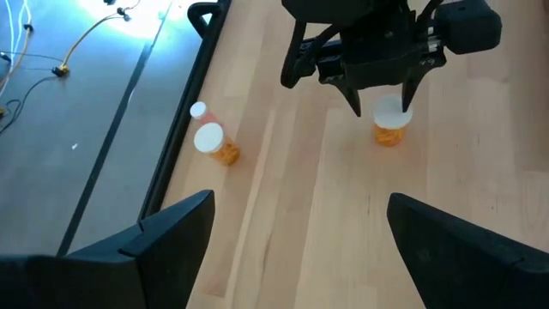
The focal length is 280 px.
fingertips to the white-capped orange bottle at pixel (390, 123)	254 mm
